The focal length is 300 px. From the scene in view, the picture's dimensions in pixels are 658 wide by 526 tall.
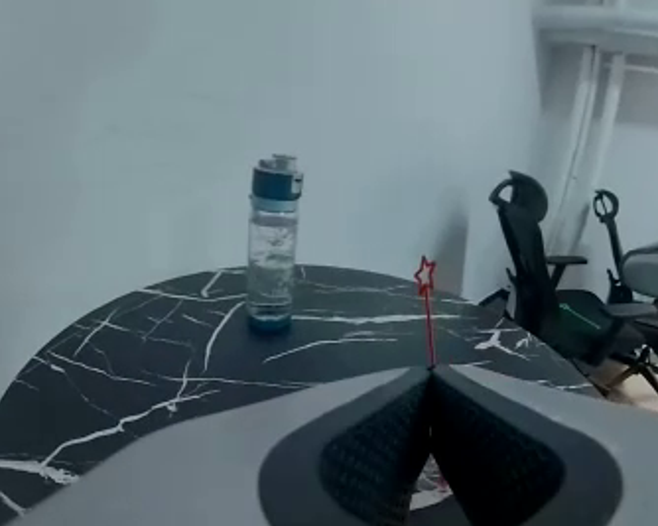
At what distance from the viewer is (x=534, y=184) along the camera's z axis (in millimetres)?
814

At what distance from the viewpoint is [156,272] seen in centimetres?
66.6

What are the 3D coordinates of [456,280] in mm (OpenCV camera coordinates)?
(677, 112, 1524)

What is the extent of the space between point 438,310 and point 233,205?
1.709ft

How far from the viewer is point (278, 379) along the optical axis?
39.3 cm

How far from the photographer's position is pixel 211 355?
0.419m

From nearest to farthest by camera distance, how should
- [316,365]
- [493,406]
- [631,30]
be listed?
1. [493,406]
2. [316,365]
3. [631,30]

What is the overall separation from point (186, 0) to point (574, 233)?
2065 mm

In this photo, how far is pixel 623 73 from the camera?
0.950 metres

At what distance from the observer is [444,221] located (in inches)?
50.18

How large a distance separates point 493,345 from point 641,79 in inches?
82.94

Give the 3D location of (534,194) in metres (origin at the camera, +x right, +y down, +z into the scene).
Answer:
(0.693, -0.227, 0.831)

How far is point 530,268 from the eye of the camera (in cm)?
92.1

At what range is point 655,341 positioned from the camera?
874mm

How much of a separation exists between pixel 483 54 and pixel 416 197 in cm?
75.3

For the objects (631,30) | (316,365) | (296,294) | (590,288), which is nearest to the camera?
(316,365)

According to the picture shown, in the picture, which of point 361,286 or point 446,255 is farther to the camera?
point 446,255

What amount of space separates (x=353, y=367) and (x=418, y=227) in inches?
34.48

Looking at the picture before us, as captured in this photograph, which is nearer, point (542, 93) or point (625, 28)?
point (625, 28)

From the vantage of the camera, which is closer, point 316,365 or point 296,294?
point 316,365

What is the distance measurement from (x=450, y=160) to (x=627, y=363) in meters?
1.484

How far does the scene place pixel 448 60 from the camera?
0.910 m

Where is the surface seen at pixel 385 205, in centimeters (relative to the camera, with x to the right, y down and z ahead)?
(19.1, -20.0, 102.9)
